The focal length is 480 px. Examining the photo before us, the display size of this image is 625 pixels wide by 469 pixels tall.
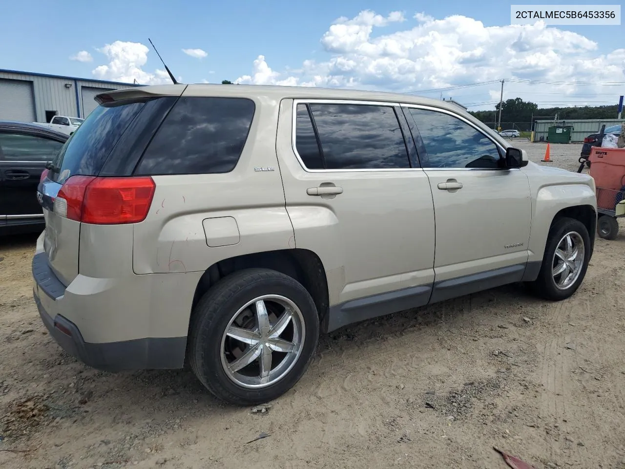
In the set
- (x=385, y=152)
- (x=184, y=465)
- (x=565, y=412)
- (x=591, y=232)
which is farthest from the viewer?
(x=591, y=232)

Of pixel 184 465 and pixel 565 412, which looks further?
pixel 565 412

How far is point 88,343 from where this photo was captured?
96.9 inches

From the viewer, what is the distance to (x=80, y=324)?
2453 mm

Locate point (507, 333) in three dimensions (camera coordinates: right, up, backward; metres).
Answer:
(1.63, -0.83, -4.04)

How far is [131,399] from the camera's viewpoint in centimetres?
303

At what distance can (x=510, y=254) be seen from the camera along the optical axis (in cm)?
411

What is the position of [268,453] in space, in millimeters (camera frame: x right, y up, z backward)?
(-232, -1151, -2539)

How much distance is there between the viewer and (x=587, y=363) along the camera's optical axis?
3510 millimetres

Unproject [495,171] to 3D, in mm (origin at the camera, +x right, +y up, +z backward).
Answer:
(1506, 521, -3979)

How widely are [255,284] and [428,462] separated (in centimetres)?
130

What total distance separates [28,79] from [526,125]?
187 ft

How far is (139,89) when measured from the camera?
2701mm

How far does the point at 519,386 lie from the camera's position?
317 centimetres

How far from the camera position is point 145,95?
271cm

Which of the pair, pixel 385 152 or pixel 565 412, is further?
pixel 385 152

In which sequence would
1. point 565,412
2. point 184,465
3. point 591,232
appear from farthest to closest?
point 591,232 → point 565,412 → point 184,465

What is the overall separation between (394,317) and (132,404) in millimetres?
2311

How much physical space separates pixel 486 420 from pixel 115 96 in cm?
290

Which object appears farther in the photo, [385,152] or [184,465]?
[385,152]

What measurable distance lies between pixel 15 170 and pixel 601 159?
8391mm

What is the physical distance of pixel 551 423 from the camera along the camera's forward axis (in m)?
2.78

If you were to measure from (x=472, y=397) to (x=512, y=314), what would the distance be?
165 centimetres
